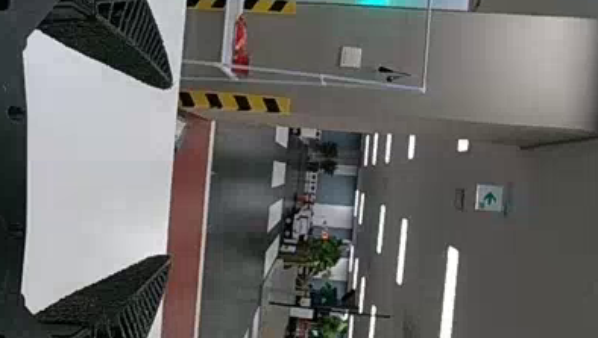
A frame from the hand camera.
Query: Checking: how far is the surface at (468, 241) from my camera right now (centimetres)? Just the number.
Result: 363.6
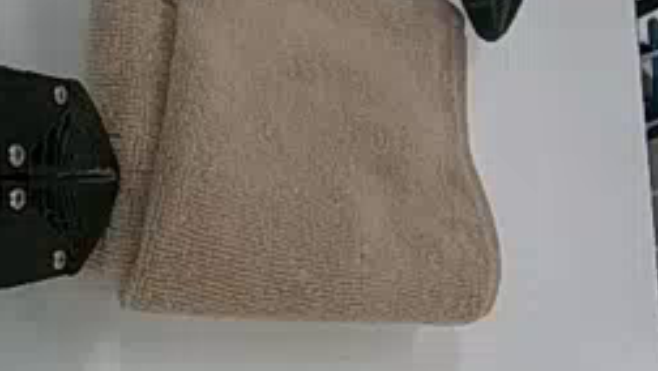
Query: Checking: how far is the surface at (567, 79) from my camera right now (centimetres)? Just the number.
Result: 46.7
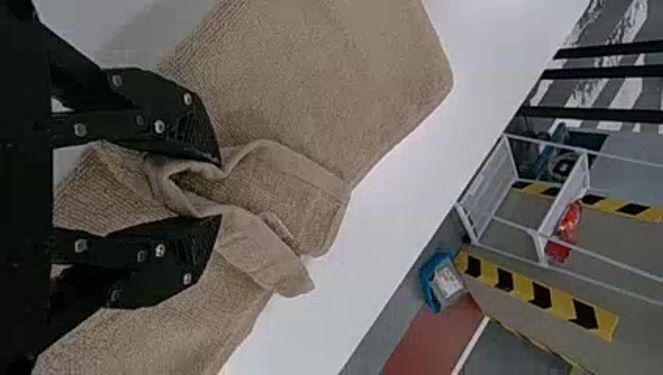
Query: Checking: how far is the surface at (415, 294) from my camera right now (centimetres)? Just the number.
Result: 189.3
